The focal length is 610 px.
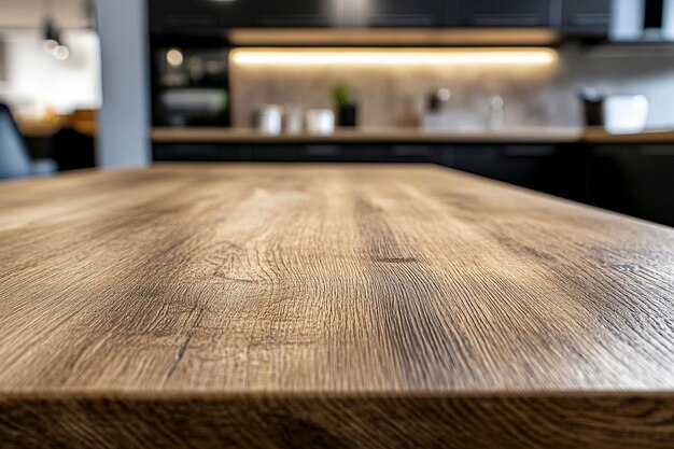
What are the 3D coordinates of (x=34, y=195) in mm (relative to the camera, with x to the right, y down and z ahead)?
(-524, -50, 1058)

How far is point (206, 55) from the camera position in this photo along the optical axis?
381cm

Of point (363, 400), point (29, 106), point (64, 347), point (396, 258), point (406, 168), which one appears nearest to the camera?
point (363, 400)

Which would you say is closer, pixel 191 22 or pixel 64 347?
pixel 64 347

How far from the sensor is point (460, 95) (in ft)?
13.0

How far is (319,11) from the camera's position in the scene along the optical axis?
3.55m

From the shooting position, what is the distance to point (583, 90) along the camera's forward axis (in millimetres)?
3678

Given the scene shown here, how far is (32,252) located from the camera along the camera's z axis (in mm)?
518

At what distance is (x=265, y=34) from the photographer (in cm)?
366

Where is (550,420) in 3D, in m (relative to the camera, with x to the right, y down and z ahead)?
(0.08, 0.08, 0.24)

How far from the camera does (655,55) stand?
3.83 meters

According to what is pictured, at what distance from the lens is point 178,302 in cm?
36

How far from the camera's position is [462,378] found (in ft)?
0.82

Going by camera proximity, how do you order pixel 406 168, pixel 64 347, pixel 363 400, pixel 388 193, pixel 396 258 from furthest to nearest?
pixel 406 168
pixel 388 193
pixel 396 258
pixel 64 347
pixel 363 400

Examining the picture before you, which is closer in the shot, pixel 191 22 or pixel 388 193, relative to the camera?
pixel 388 193

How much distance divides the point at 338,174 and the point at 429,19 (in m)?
2.15

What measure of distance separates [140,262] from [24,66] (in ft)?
35.2

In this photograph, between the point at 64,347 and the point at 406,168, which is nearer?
the point at 64,347

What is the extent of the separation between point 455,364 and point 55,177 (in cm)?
149

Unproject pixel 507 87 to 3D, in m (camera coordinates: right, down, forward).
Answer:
(1.10, -0.88, 3.93)

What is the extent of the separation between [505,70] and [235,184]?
3.01m

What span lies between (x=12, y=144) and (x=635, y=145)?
2853 millimetres

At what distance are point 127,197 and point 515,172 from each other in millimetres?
2868
